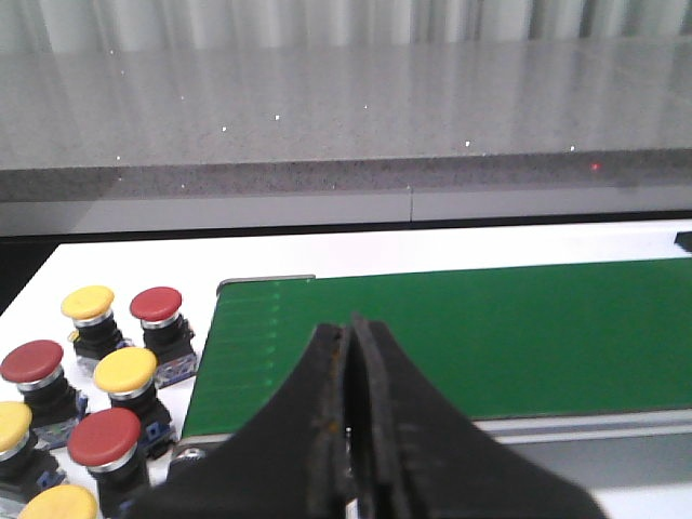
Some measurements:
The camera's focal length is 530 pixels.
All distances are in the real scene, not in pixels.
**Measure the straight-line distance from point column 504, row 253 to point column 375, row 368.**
About 509mm apart.

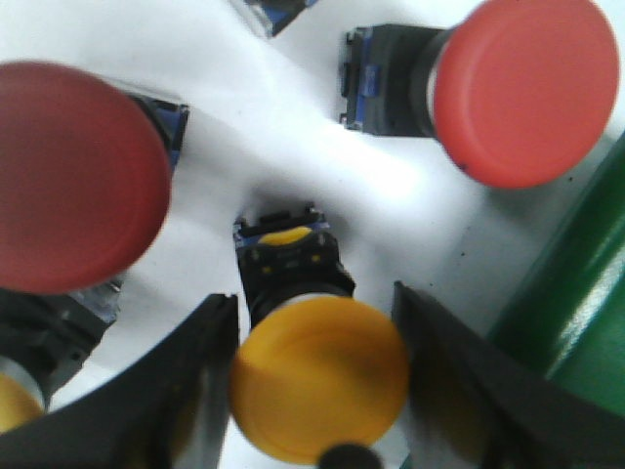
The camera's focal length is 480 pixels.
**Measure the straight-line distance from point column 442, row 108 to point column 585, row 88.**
About 28mm apart.

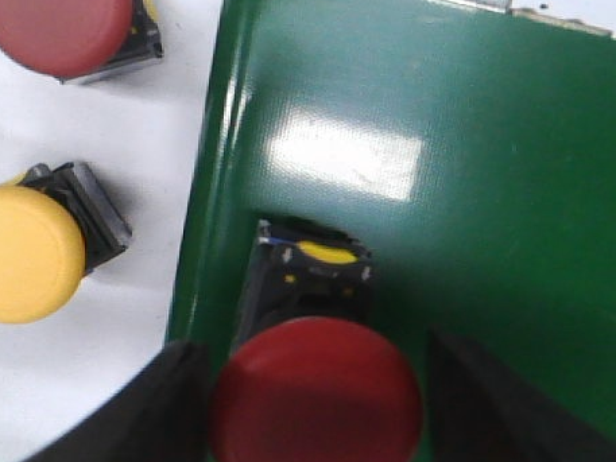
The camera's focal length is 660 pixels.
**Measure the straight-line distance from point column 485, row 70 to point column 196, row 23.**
About 112mm apart.

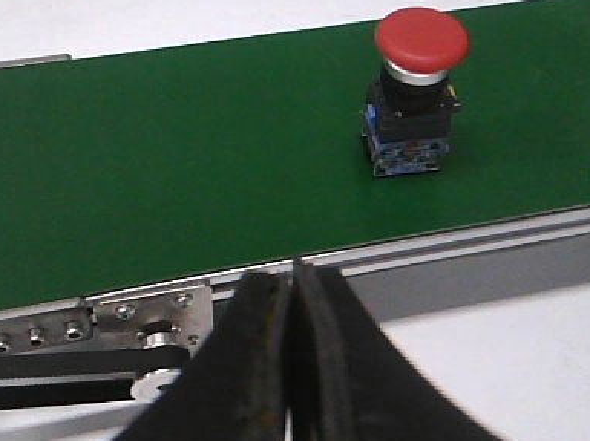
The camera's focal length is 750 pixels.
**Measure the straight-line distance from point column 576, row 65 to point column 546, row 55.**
About 17mm apart.

